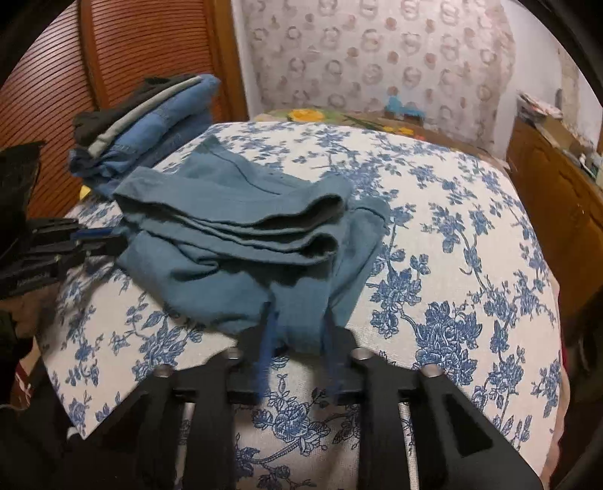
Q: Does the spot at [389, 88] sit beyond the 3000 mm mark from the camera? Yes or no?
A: No
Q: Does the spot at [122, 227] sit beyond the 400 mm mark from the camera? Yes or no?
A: No
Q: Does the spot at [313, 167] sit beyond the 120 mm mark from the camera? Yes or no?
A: Yes
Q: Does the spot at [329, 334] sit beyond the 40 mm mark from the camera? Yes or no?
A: Yes
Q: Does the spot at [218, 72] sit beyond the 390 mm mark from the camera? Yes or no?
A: Yes
